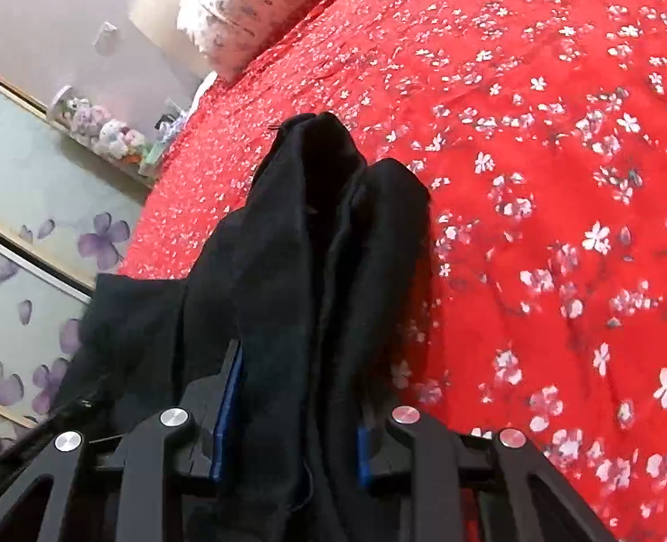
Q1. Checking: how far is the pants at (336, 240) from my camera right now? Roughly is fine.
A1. 12 centimetres.

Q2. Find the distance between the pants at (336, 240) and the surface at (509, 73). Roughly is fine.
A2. 14 centimetres.

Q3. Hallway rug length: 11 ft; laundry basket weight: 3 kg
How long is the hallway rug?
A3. 11 ft

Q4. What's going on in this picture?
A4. A black gripper is holding a piece of dark fabric over a bed covered with a red floral sheet, with a pillow and some soft toys in the background.

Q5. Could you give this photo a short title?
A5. Gripper holding black cloth

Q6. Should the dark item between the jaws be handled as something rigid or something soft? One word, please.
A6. Soft

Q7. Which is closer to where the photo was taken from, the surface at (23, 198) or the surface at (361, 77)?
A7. The surface at (361, 77).

